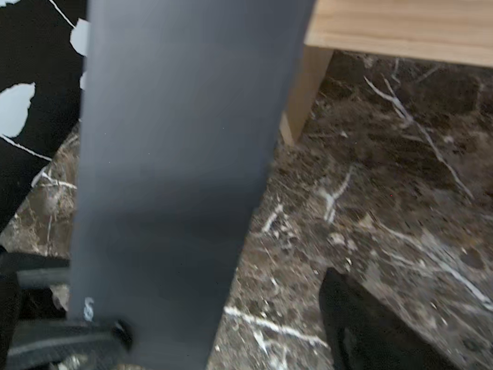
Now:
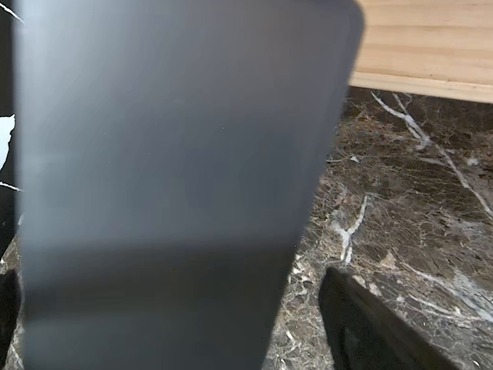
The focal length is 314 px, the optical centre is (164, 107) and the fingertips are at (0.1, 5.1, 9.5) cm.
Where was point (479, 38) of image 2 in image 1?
[440, 8]
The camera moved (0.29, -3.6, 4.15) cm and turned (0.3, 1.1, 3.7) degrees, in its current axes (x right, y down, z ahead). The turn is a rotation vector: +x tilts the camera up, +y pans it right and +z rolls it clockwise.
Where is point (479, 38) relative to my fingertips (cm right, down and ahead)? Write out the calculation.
Match in image 1: (440, 8)
Lens distortion: small
Corrected for the turn = (440, 8) rotated by (-0.3, -1.1, -3.7) degrees = (422, -6)
Parallax in x = 422 - 479 = -57 px
Pixels from centre = 422 - 164 = 258 px
Depth = (focal length * move right - pixels from centre * move ahead) / parallax = (314 * 0.29 - 258 * 4.15) / (-57) = (91.06 - 1070.7) / (-57) = -979.64 / (-57) = 17.2 cm
Right of the camera: about 17.3 cm
Down from the camera: about -3.5 cm
Offset = (right, down, depth) - fingertips = (17.3, -3.5, 17.2) - (0.1, 5.1, 9.5) = (17.2, -8.6, 7.7) cm
If I closed now, would that point be between the fingertips? no
